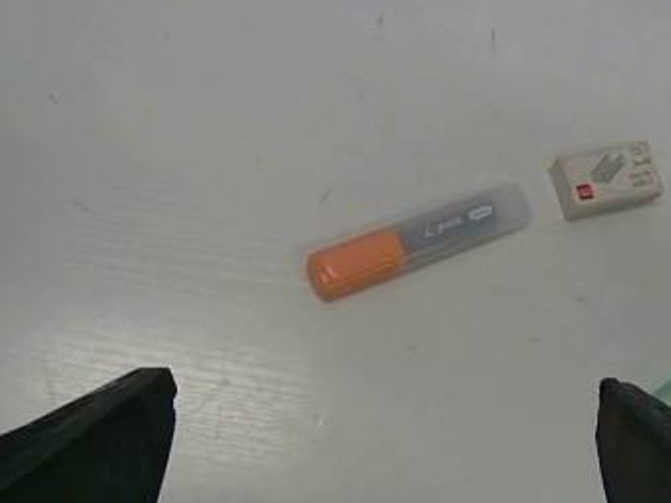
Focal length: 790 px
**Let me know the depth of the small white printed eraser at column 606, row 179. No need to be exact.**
40 cm

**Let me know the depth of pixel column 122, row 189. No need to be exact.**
39 cm

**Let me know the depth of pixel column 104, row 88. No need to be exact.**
40 cm

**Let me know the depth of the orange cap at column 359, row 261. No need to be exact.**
38 cm

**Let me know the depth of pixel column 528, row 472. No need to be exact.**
37 cm

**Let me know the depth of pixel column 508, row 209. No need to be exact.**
40 cm

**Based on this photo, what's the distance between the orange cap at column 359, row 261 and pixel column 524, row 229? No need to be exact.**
9 cm

